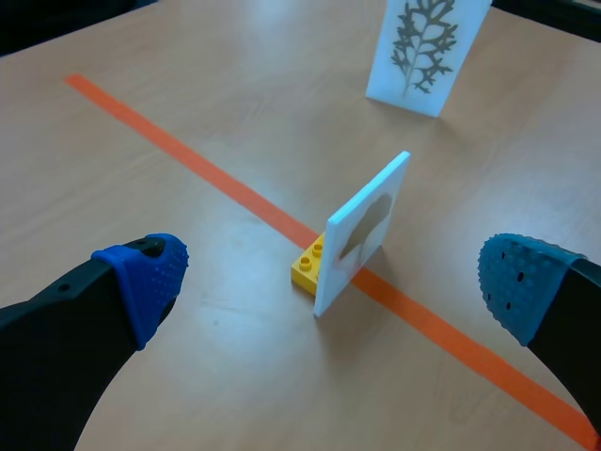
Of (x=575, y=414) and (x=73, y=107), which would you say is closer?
(x=575, y=414)

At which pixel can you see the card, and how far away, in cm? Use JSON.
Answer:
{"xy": [362, 235], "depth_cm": 25.6}

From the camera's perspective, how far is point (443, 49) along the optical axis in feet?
1.25

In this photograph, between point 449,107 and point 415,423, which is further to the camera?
point 449,107

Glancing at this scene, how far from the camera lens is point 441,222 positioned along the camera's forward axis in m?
0.34

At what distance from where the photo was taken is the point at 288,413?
0.23 metres

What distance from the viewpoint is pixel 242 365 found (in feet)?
0.83

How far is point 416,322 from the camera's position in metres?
0.28

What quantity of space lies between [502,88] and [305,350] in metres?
0.44

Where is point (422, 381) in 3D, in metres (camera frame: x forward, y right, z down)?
(0.252, 0.085, 0.108)

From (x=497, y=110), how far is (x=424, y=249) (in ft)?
0.83

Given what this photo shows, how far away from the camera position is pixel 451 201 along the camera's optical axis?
357mm

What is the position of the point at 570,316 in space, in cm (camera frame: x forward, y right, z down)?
(8.1, 6.1, 2.1)

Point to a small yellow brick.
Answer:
[312, 267]

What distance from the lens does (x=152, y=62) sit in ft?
1.56

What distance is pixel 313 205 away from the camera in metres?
0.34

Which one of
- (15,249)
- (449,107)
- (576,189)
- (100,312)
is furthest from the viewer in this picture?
(449,107)

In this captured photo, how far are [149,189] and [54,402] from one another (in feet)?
0.98

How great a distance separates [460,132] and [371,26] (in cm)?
25.9
